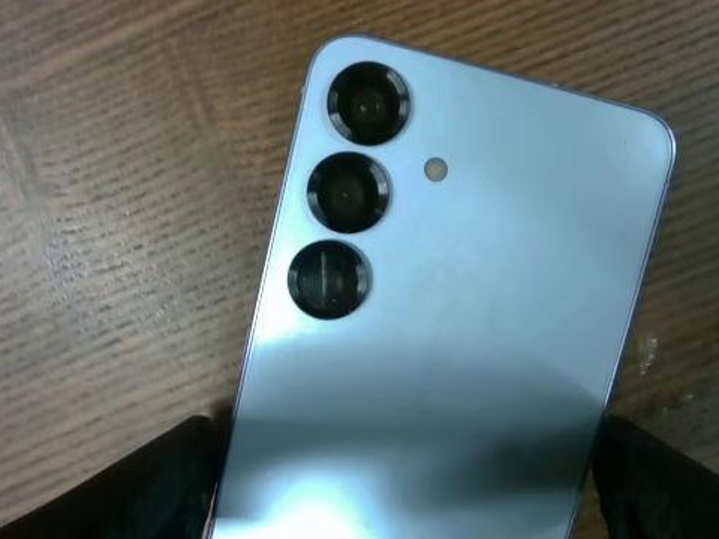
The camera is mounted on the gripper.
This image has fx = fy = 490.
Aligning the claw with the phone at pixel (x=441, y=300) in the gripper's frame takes 6 millimeters right and 27 millimeters up.
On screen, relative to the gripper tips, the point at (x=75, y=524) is lower.
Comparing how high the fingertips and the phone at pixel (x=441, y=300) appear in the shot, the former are lower.
